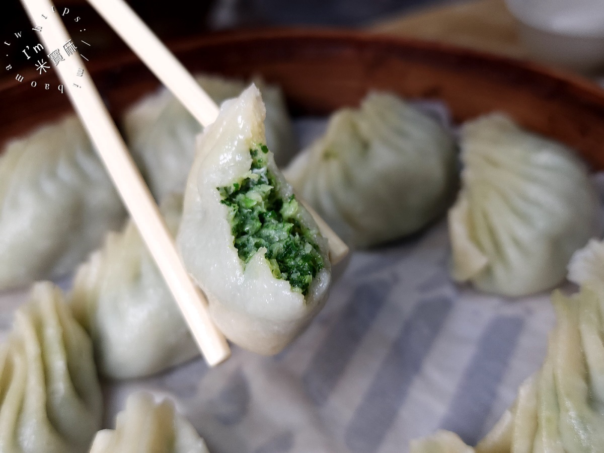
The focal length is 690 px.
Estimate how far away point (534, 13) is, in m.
0.300
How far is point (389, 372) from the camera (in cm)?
22.8
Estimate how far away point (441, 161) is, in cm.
27.1
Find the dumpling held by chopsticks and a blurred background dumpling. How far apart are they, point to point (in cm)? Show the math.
Dumpling held by chopsticks: pixel (251, 235), depth ≈ 16.7 cm
Blurred background dumpling: pixel (517, 209), depth ≈ 24.8 cm
Offset in the image plane ≈ 9.0 cm
Depth offset = 24.8 − 16.7 = 8.1 cm
Distance = √(offset in the image plane² + depth offset²) = √(9.0² + 8.1²) = 12.1 cm
